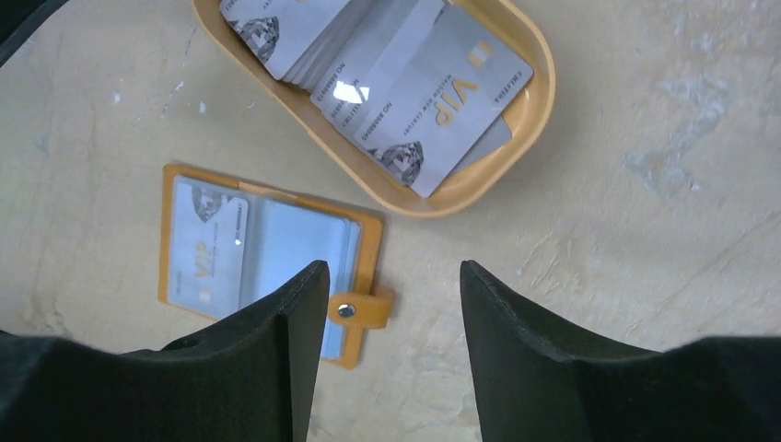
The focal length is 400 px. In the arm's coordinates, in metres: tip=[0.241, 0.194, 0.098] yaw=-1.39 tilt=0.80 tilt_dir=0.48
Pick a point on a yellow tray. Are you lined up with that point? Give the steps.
Yellow tray: pixel (437, 206)
Spot straight below the gripper: (438, 232)
Gap right in the image ≈ 0.003 m
Gap up in the image ≈ 0.018 m
Image right, in the arm's axes = (cos(yaw), sin(yaw)) = (cos(-1.39), sin(-1.39)) = (0.180, -0.984)
Image up, in the arm's axes = (-sin(yaw), cos(yaw)) = (0.984, 0.180)
Move = gap right × image right + gap up × image up = 0.003 × (0.180, -0.984) + 0.018 × (0.984, 0.180) = (0.018, 0.000) m
New position = tip + move = (0.241, 0.194) + (0.018, 0.000) = (0.259, 0.194) m
Distance to move = √(0.018² + 0.000²) = 0.018 m
Lined up (within 0.02 m)? 0.018 < 0.02, so yes
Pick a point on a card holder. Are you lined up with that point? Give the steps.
Card holder: pixel (248, 230)
Spot straight below the gripper: (438, 232)
Gap right in the image ≈ -0.121 m
Gap up in the image ≈ -0.002 m
Image right, in the arm's axes = (cos(yaw), sin(yaw)) = (cos(-1.39), sin(-1.39)) = (0.180, -0.984)
Image up, in the arm's axes = (-sin(yaw), cos(yaw)) = (0.984, 0.180)
Move = gap right × image right + gap up × image up = -0.121 × (0.180, -0.984) + (-0.002) × (0.984, 0.180) = (-0.024, 0.119) m
New position = tip + move = (0.241, 0.194) + (-0.024, 0.119) = (0.217, 0.313) m
Distance to move = √((-0.024)² + 0.119²) = 0.121 m
Lined up (within 0.02 m)? 0.121 ≥ 0.02, so no
